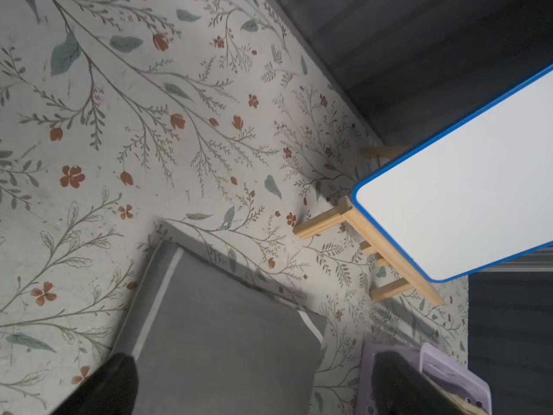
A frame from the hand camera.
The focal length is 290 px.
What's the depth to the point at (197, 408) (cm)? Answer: 23.3 cm
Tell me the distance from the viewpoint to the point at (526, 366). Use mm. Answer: 672 mm
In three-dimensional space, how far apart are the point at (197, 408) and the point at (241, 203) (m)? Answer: 0.179 m
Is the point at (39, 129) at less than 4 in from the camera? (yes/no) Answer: no
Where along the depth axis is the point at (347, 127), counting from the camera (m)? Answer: 0.485 m
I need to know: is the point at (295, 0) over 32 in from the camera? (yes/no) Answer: no
